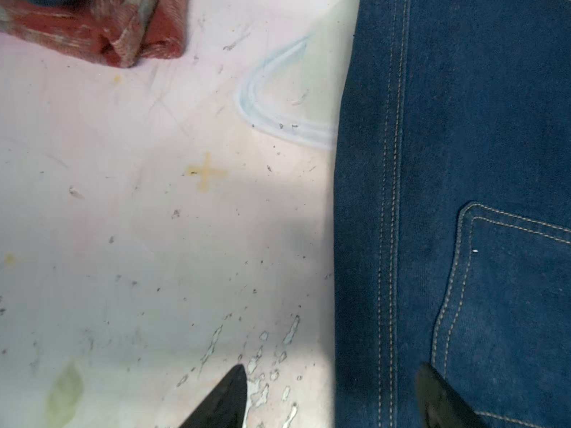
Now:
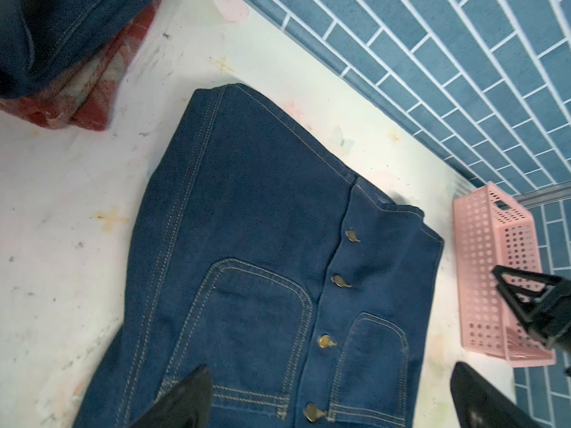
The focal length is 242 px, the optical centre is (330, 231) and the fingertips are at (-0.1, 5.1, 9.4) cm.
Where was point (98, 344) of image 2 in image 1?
[213, 351]
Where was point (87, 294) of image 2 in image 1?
[191, 280]
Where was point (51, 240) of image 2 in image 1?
[146, 211]
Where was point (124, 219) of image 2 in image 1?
[220, 171]
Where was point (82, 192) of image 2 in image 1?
[170, 141]
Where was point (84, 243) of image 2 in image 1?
[180, 211]
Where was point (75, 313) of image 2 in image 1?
[182, 307]
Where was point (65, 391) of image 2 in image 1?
[184, 417]
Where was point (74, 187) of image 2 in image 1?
[161, 137]
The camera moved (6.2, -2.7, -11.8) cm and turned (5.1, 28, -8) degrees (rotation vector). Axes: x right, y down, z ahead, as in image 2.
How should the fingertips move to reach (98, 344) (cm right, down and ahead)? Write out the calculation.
Match in image 1: (213, 351)
Lens distortion: small
Without the rotation = (213, 351) rotated by (-5.1, -28, 8) degrees = (-55, 420)
Shift in x = -55 - 98 = -153 px
Pixels from centre = -55 - 330 = -385 px
Depth = (focal length * move right - pixels from centre * move ahead) / shift = (242 * 6.2 - (-385) * (-11.8)) / (-153) = (1500.4 - 4543) / (-153) = -3042.6 / (-153) = 19.9 cm
Right of the camera: about -19.1 cm
Down from the camera: about 8.5 cm
Offset = (right, down, depth) - fingertips = (-19.1, 8.5, 19.9) - (-0.1, 5.1, 9.4) = (-19.0, 3.4, 10.5) cm
Between the fingers? no
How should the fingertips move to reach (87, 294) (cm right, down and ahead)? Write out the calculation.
Match in image 1: (191, 280)
Lens distortion: small
Without the rotation = (191, 280) rotated by (-5.1, -28, 8) degrees = (-79, 298)
Shift in x = -79 - 87 = -166 px
Pixels from centre = -79 - 330 = -409 px
Depth = (focal length * move right - pixels from centre * move ahead) / shift = (242 * 6.2 - (-409) * (-11.8)) / (-166) = (1500.4 - 4826.2) / (-166) = -3325.8 / (-166) = 20.0 cm
Right of the camera: about -20.1 cm
Down from the camera: about 4.7 cm
Offset = (right, down, depth) - fingertips = (-20.1, 4.7, 20.0) - (-0.1, 5.1, 9.4) = (-20.0, -0.4, 10.6) cm
Between the fingers? no
